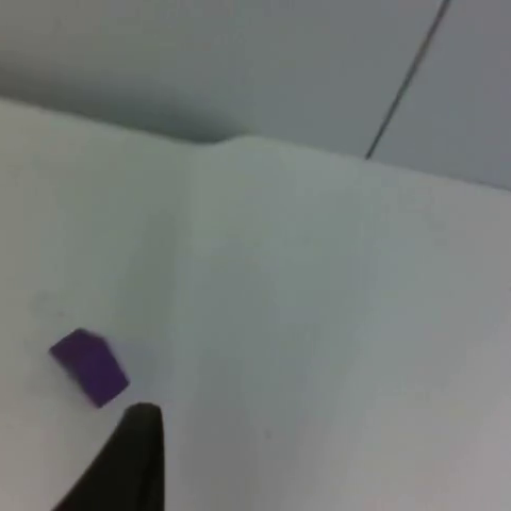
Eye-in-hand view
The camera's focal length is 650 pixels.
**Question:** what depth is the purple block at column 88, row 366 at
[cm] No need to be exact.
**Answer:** 44

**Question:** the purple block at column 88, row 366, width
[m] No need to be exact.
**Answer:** 0.03

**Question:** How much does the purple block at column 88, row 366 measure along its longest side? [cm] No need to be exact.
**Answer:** 6

